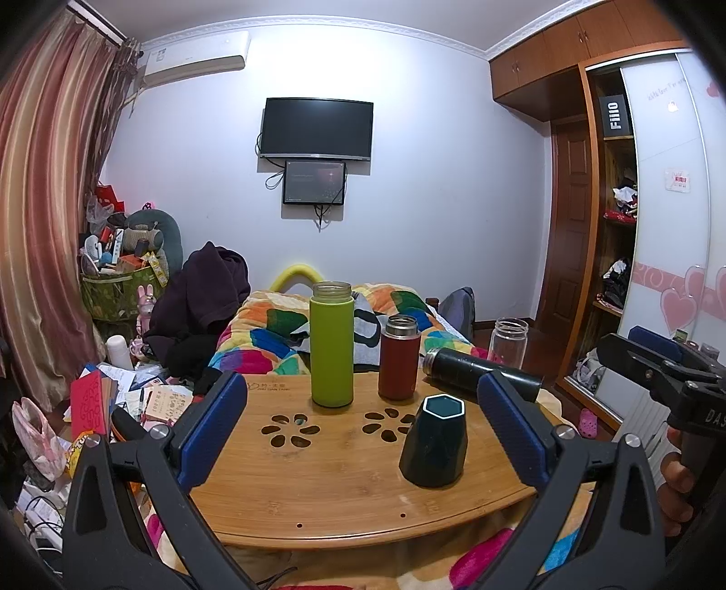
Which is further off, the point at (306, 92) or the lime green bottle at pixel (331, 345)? the point at (306, 92)
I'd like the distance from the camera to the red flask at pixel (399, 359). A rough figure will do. 0.39 m
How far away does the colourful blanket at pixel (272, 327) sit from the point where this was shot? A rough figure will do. 0.88 m
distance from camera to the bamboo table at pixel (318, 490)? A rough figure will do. 0.23 m
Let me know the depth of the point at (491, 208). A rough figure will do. 2.04 m
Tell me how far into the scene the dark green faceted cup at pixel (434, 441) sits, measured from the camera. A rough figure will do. 0.23 m
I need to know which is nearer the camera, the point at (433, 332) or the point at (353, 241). the point at (433, 332)
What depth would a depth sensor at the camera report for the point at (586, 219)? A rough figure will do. 1.69 m
